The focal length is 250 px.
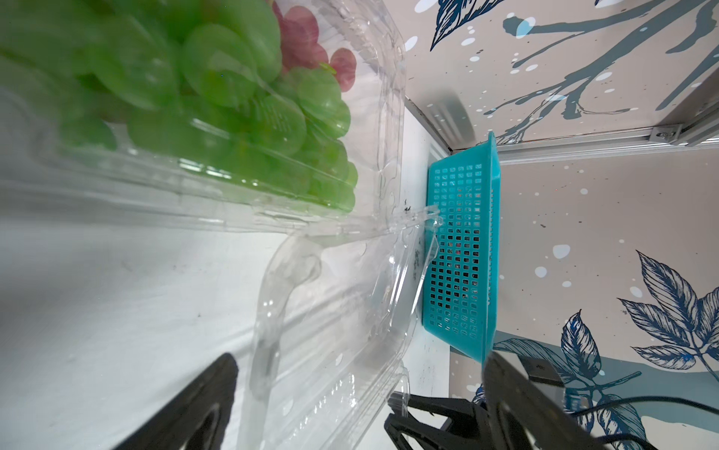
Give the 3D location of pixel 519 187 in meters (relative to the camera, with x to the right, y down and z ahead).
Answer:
(0.408, -0.077, 0.638)

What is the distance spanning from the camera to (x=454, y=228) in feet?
1.36

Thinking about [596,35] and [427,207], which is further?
[427,207]

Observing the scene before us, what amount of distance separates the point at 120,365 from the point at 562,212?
0.75m

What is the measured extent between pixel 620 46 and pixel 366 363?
47.3 cm

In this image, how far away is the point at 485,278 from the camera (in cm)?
37.1

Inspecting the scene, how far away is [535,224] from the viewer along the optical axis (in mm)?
612

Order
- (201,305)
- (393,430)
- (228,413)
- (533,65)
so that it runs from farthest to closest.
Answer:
1. (533,65)
2. (393,430)
3. (201,305)
4. (228,413)

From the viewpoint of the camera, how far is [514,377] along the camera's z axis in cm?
7.9

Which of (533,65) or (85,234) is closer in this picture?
(85,234)

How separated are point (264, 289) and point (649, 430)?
2.536 feet

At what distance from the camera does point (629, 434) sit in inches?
17.59

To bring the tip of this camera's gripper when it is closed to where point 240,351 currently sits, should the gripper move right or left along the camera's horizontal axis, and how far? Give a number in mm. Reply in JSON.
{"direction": "left", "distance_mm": 71}

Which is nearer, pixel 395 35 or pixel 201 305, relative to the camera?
pixel 201 305

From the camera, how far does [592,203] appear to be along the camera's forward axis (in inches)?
21.98

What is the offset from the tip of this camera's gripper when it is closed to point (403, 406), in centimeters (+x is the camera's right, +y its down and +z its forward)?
(4.5, 12.1, 15.4)

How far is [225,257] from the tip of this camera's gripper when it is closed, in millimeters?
94

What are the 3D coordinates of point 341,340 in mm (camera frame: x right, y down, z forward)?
(-16, 107, 239)

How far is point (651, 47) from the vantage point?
12.27 inches

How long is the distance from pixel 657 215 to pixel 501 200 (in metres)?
0.28

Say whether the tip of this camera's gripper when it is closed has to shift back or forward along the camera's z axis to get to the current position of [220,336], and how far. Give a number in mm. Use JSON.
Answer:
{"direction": "forward", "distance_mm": 46}

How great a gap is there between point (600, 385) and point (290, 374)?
0.69 m

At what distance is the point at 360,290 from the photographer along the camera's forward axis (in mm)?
270

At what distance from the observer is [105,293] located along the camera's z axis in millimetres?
101

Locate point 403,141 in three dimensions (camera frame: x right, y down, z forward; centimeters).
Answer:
(6.6, -10.6, 36.4)

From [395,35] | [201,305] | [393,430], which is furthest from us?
[395,35]
